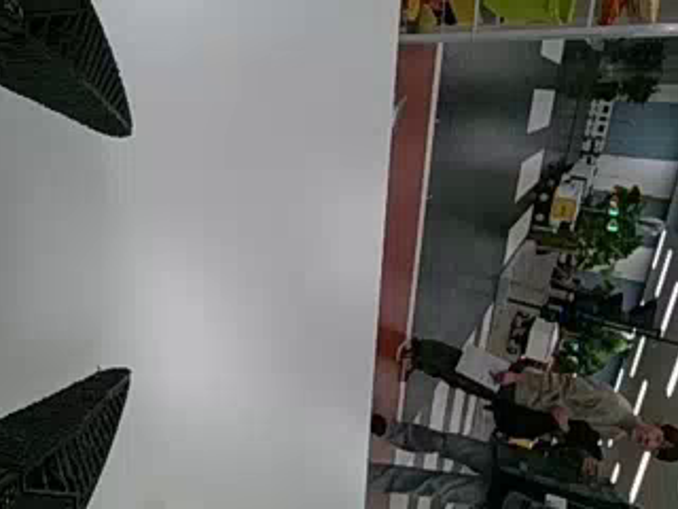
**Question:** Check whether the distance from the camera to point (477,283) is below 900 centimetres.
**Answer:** yes

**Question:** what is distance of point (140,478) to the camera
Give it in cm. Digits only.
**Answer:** 33

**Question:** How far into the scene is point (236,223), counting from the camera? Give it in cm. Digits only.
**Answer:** 36

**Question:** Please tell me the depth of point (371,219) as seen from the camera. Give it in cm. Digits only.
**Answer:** 56

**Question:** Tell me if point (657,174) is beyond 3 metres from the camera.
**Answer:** yes

